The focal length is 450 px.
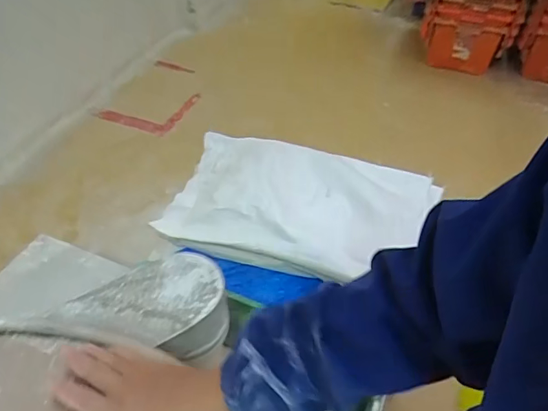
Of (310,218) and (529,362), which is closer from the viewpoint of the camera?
(529,362)

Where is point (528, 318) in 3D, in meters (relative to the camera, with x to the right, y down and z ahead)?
(0.134, 0.060, 0.245)

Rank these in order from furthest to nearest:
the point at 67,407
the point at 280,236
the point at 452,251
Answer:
the point at 280,236 → the point at 67,407 → the point at 452,251

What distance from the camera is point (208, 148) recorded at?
1.524 m

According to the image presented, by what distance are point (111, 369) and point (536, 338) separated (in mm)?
380

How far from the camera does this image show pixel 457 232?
318mm

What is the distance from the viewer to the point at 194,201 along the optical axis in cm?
130.0

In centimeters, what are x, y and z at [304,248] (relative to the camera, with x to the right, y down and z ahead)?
(7.8, 11.2, 118.4)

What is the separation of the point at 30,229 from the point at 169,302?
176.4 cm

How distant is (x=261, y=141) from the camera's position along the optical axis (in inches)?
55.90

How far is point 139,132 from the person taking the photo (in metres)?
2.323

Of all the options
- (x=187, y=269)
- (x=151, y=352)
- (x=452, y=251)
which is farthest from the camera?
(x=187, y=269)

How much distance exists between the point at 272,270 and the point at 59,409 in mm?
840

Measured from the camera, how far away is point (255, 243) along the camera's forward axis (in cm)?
119.7

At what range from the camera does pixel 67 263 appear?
1453mm

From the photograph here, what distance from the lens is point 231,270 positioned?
1266 millimetres

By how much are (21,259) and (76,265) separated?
0.571ft

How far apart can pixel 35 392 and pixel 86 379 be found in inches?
2.11

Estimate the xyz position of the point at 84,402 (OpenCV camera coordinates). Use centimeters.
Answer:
(-17.9, 18.7, 42.3)

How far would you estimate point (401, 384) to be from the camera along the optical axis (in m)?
0.368

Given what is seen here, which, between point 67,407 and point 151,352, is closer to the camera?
point 67,407

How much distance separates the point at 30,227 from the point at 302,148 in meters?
1.403
